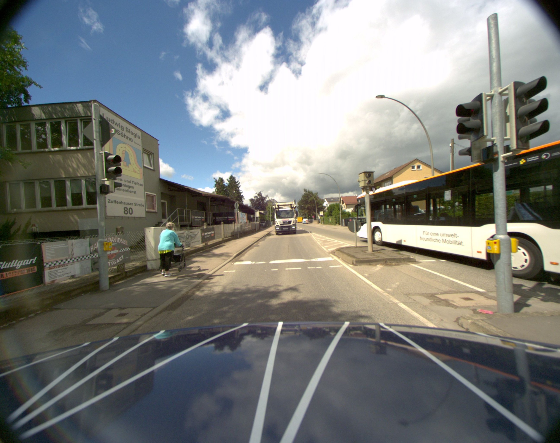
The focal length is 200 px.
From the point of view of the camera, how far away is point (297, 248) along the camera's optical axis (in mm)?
11517

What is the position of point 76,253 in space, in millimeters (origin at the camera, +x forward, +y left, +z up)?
(4278, 4456, -654)

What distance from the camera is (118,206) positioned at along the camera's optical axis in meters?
11.6

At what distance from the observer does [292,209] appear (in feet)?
72.6

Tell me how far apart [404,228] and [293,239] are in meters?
9.51

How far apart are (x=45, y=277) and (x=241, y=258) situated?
6.17 m

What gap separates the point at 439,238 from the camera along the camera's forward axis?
6380 mm

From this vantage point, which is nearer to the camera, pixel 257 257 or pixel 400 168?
pixel 257 257

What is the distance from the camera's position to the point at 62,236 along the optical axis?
36.1 feet

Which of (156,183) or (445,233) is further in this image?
(156,183)

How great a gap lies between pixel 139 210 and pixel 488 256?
16403 millimetres

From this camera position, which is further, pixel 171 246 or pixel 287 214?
pixel 287 214

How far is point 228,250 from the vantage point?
11.2 meters

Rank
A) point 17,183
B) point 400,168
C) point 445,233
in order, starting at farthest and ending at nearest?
1. point 400,168
2. point 17,183
3. point 445,233

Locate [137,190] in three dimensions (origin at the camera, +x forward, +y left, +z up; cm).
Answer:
(1314, 962, 219)

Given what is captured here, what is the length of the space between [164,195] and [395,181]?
40129mm

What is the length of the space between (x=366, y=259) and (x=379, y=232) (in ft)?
13.4

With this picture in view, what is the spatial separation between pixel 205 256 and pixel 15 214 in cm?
1132

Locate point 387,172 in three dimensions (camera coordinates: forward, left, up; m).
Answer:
(48.46, -26.10, 12.46)

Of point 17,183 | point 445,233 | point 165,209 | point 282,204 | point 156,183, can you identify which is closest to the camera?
point 445,233

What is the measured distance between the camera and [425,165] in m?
39.1

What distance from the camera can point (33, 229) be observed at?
10.6 m

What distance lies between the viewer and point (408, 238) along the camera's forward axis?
790cm
